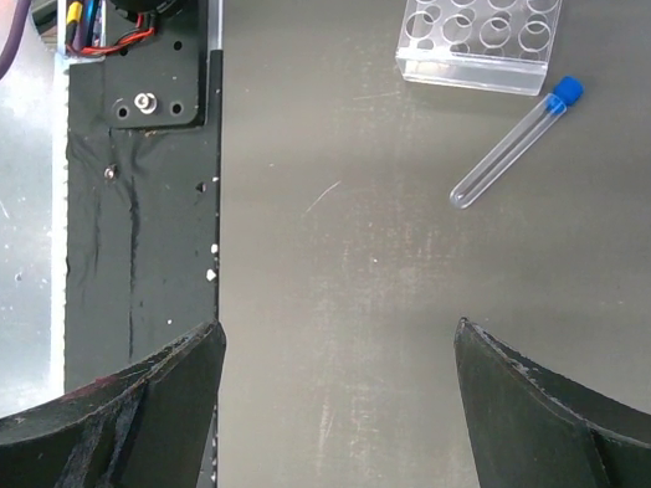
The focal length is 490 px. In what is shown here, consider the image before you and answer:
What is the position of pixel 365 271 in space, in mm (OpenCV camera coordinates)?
(24, 16, 288)

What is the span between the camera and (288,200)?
0.998ft

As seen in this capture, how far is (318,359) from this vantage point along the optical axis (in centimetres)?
29.5

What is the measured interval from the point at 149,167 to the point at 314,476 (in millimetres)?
226

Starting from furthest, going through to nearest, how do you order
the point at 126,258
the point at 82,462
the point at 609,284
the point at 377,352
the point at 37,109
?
the point at 37,109 > the point at 126,258 > the point at 377,352 > the point at 609,284 > the point at 82,462

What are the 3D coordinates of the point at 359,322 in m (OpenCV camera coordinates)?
(0.021, 0.047, 0.288)

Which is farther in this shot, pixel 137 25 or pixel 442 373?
pixel 137 25

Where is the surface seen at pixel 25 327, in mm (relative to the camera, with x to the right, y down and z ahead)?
(-214, 60, 354)

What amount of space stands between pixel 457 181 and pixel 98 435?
0.236 meters

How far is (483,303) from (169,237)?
202 mm

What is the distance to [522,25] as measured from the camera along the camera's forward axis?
23.8 centimetres

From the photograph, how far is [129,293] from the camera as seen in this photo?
13.02 inches

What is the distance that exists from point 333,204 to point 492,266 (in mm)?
100

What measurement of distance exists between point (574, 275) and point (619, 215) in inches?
1.52

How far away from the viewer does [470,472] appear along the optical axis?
0.266m

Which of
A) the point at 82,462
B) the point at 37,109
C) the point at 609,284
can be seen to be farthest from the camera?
the point at 37,109

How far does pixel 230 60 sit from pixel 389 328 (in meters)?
0.197

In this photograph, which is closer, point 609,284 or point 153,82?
point 609,284

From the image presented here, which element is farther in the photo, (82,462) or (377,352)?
(377,352)

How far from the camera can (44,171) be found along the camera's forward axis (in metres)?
0.354

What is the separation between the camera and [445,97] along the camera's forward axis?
0.912 feet

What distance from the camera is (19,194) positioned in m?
0.359

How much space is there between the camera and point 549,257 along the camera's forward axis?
258 mm
